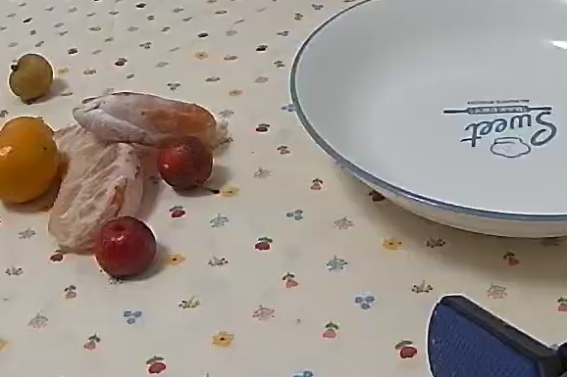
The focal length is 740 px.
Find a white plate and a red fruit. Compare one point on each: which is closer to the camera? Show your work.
White plate: at (499, 107), depth ~ 34.9 cm
Red fruit: at (128, 248), depth ~ 29.5 cm
Depths: 29.5 < 34.9
Closer to the camera: red fruit
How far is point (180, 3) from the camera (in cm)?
53.2
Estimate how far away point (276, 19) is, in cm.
48.2
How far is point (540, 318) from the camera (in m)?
0.243
